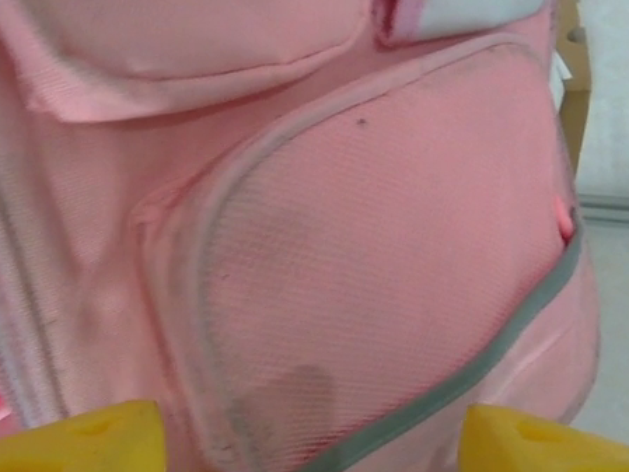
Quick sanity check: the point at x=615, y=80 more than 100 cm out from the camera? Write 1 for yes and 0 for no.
0

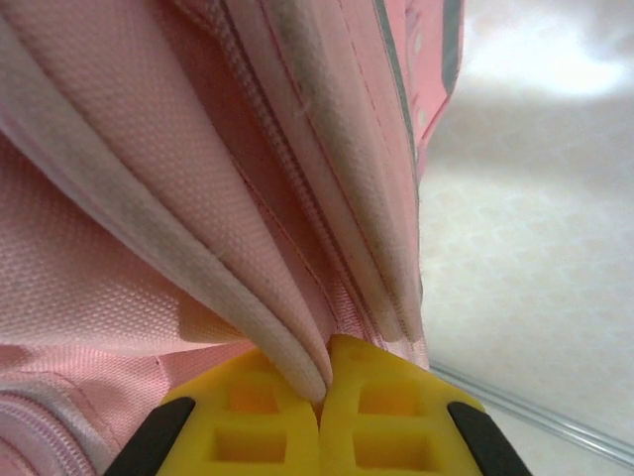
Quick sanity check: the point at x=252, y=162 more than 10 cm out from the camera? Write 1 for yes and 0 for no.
0

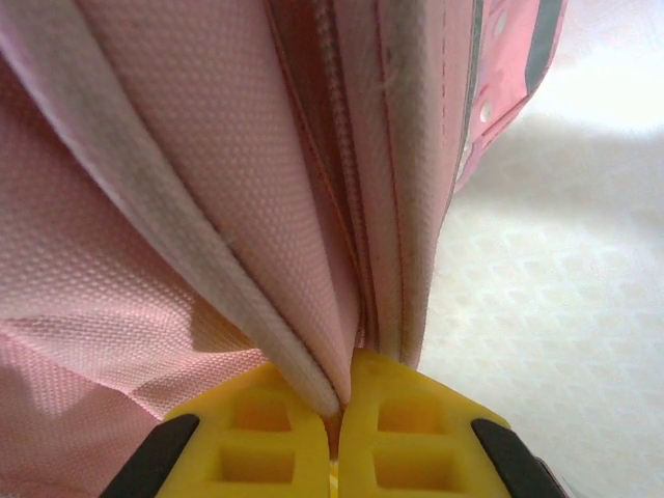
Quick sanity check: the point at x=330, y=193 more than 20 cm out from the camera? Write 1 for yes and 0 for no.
0

